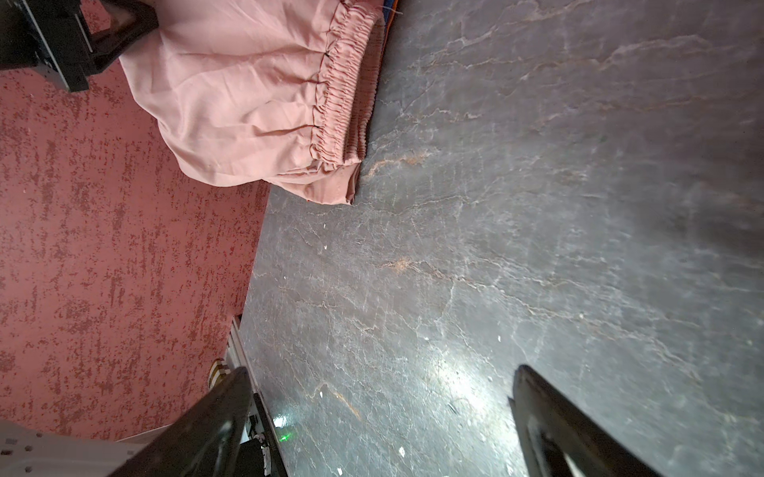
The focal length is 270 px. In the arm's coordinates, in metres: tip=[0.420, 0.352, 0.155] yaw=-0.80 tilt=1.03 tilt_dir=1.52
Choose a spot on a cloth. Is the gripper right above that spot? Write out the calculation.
Cloth: at (253, 76)
Where the gripper would land: (524, 339)
Gap right in the picture ≈ -0.180 m
Gap up in the picture ≈ 0.229 m
Picture right, in the arm's axes = (cos(yaw), sin(yaw)) = (cos(-0.80), sin(-0.80)) = (0.697, -0.717)
Picture up, in the arm's axes = (-sin(yaw), cos(yaw)) = (0.717, 0.697)
Move = gap right × picture right + gap up × picture up = -0.180 × (0.697, -0.717) + 0.229 × (0.717, 0.697) = (0.039, 0.289) m
New position = tip + move = (0.420, 0.352) + (0.039, 0.289) = (0.459, 0.641) m
Distance to move = √(0.039² + 0.289²) = 0.292 m
Lined up (within 0.02 m)? 0.292 ≥ 0.02, so no
